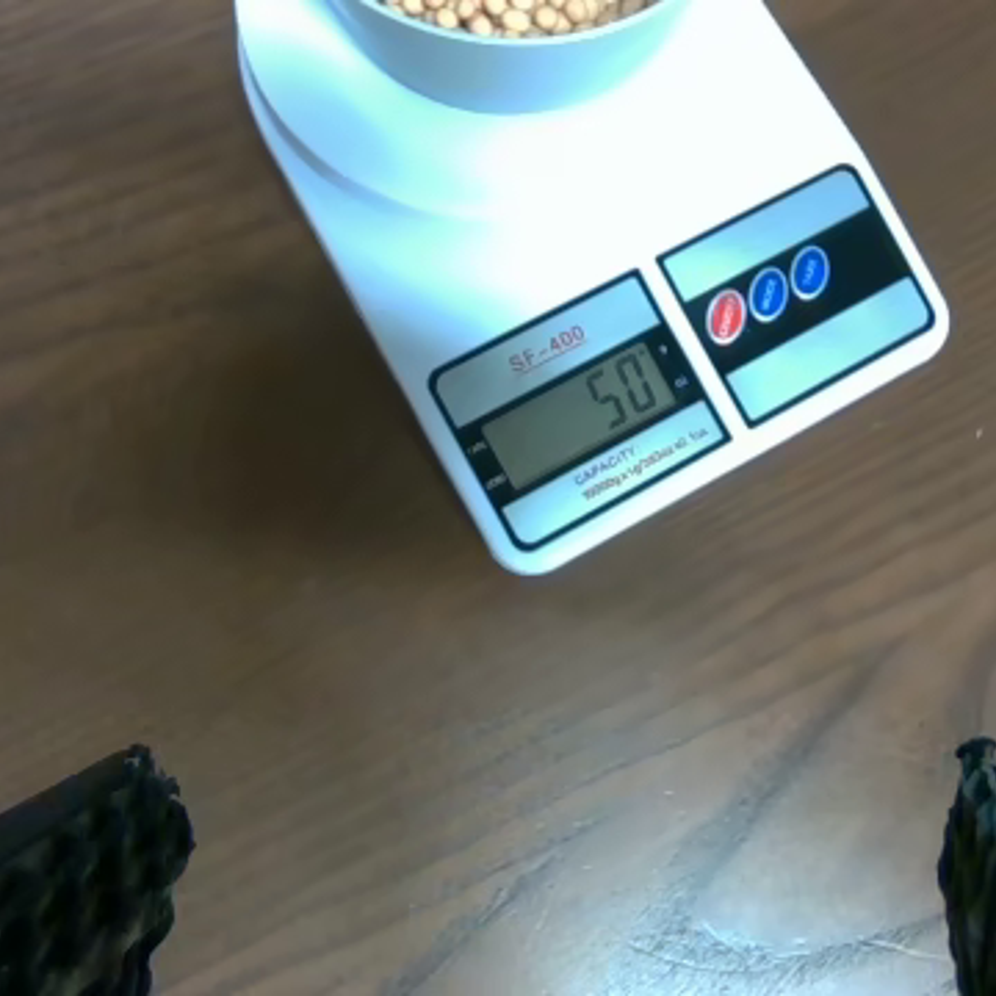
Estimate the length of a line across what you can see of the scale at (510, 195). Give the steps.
True span ≈ 15.1 cm
Edge pixels: (357, 306), (801, 64)
Apparent span = √((801 − 357)² + (306 − 64)²) = 506 px
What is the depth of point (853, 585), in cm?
26.2
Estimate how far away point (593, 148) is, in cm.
24.7
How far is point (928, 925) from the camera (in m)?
0.247
